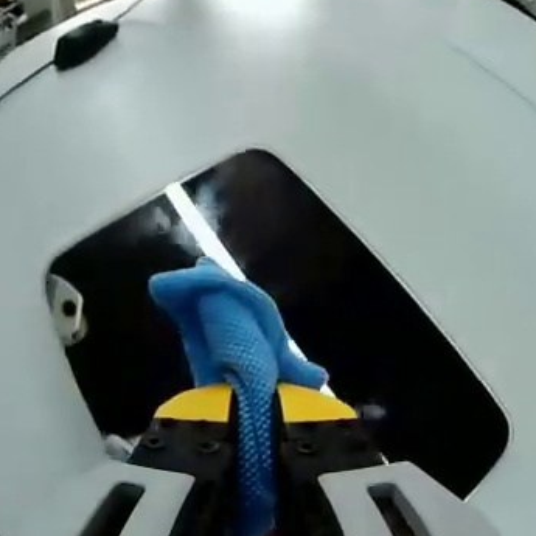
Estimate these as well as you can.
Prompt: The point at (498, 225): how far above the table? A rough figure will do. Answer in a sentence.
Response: Its height is 0 millimetres.

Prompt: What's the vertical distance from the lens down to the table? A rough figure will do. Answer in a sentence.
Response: The camera is at 146 millimetres.

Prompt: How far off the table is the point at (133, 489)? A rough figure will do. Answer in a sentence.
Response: It's 76 millimetres up.

